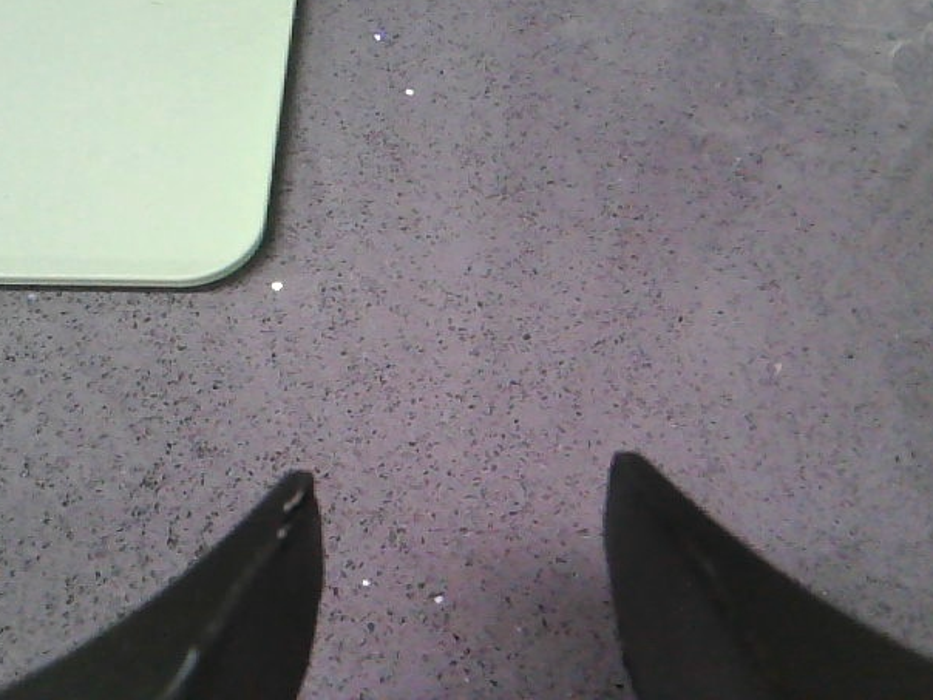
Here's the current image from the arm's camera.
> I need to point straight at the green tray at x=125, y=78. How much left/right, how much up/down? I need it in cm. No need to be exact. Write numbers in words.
left: eighteen centimetres / up: four centimetres
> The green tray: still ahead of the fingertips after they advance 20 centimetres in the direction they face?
yes
